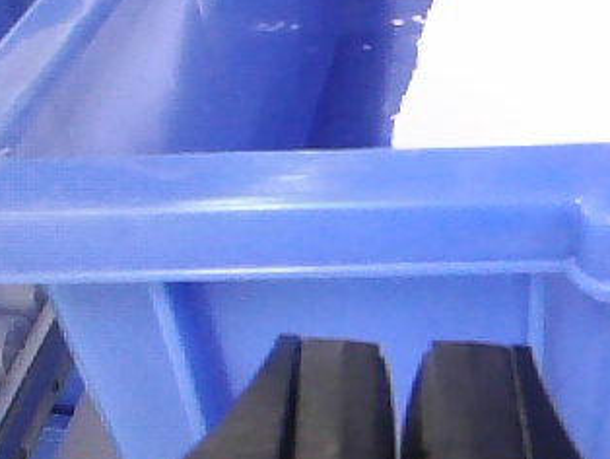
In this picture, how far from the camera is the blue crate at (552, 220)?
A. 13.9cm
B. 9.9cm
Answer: A
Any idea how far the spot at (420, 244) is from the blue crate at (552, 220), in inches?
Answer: 0.8in
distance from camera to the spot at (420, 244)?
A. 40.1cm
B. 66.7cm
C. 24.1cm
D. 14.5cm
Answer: D
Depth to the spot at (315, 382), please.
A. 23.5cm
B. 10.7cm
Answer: B
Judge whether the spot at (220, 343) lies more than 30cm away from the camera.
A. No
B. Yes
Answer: A
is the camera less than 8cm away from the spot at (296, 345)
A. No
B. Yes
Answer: A
